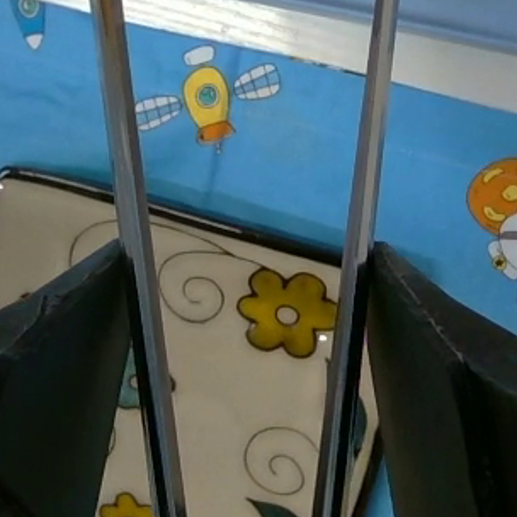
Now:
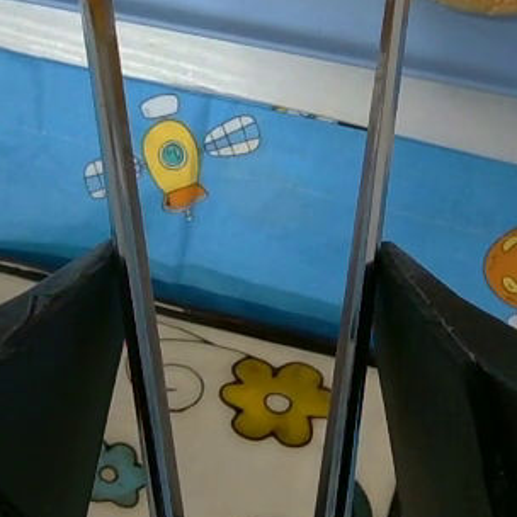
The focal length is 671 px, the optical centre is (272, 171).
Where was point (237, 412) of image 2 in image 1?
[251, 323]
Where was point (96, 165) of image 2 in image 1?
[142, 104]
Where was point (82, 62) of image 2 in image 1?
[138, 19]
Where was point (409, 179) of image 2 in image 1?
[402, 119]
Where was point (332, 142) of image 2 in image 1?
[338, 87]
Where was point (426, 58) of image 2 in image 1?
[413, 14]
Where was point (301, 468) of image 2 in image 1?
[306, 379]
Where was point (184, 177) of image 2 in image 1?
[216, 115]
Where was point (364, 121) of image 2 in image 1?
[364, 74]
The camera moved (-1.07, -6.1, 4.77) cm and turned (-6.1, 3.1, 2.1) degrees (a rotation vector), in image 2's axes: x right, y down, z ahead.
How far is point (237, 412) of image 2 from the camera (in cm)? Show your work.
Match in image 1: (251, 323)
Lens distortion: small
With the camera's turn undone = (251, 323) rotated by (6.1, -3.1, -2.1) degrees = (219, 251)
Shift in y = 251 - 412 = -161 px
Pixels from centre = 251 - 171 = 80 px
Depth = (focal length × move down - pixels from centre × move ahead) / shift = (671 × (-6.1) - 80 × 4.77) / (-161) = (-4093.1 - 381.6) / (-161) = -4474.7 / (-161) = 27.8 cm
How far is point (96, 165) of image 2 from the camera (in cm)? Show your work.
Match in image 1: (142, 104)
Lens distortion: small
With the camera's turn undone = (142, 104) rotated by (6.1, -3.1, -2.1) degrees = (98, 35)
Shift in y = 35 - 165 = -130 px
Pixels from centre = 35 - 171 = -136 px
Depth = (focal length × move down - pixels from centre × move ahead) / shift = (671 × (-6.1) - (-136) × 4.77) / (-130) = (-4093.1 - (-648.72)) / (-130) = -3444.38 / (-130) = 26.5 cm
